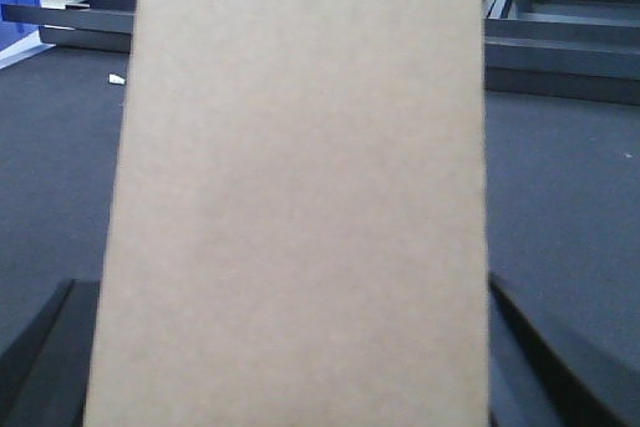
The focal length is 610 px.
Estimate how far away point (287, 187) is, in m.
0.082
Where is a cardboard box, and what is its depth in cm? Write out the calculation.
Position in the image: (295, 181)
Edges: (117, 169), (484, 169)
Size in pixels = 484 - 117 = 367 px
Physical size: about 4.9 cm
Depth = focal length * physical size / size in pixels = 610 * 4.9 / 367 = 8.1 cm
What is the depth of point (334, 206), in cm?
8.2
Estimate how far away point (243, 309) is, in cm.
8.1
